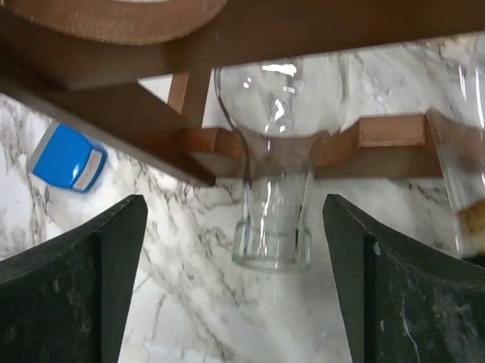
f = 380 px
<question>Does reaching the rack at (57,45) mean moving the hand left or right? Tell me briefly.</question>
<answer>Left, judging by the image.</answer>
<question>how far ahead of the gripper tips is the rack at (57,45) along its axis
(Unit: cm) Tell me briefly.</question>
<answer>Around 1.2 cm forward.</answer>
